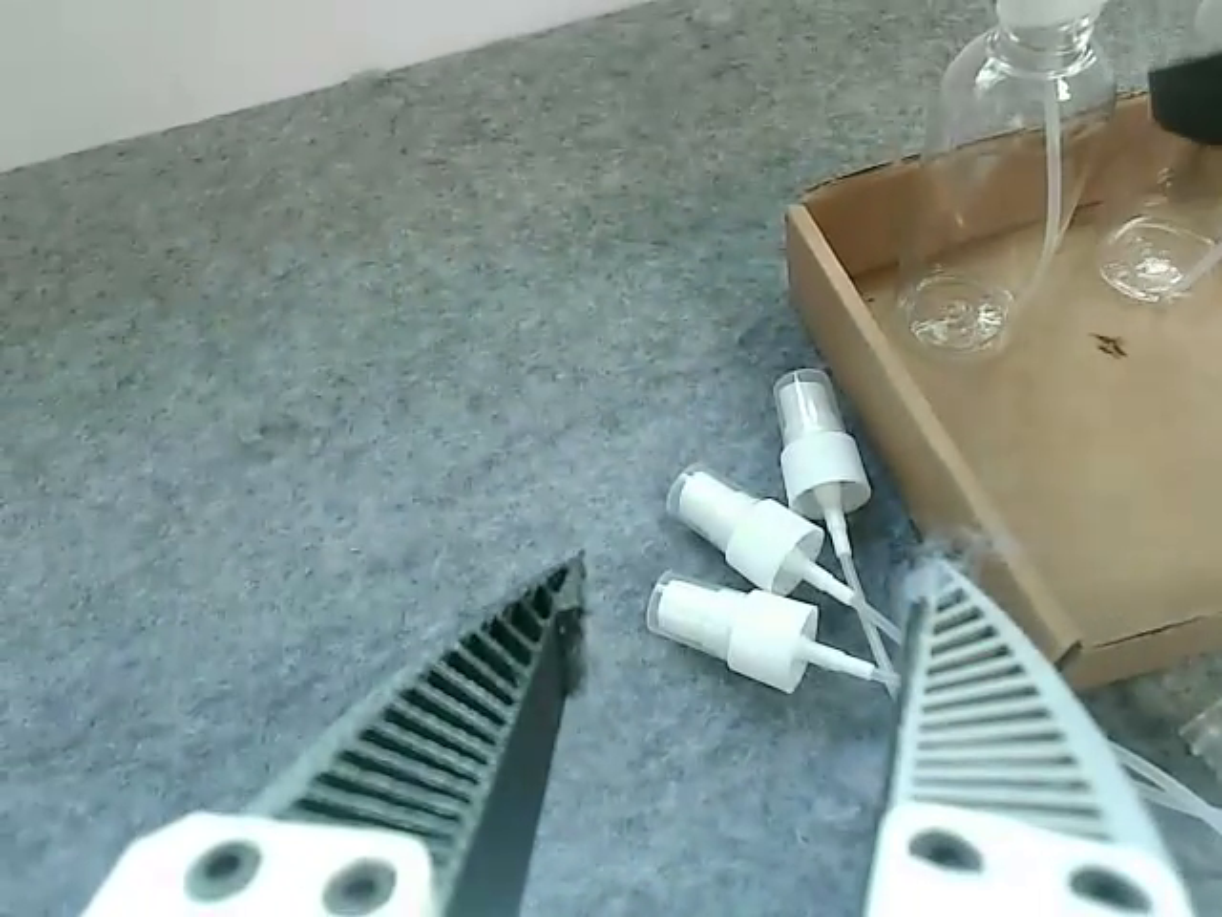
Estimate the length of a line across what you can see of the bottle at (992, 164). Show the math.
True span ≈ 4.3 cm
Edge pixels: (927, 139), (1077, 196)
Apparent span = √((1077 − 927)² + (196 − 139)²) = 160 px
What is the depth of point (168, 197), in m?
0.375
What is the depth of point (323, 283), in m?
0.333
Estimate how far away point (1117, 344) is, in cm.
26.6
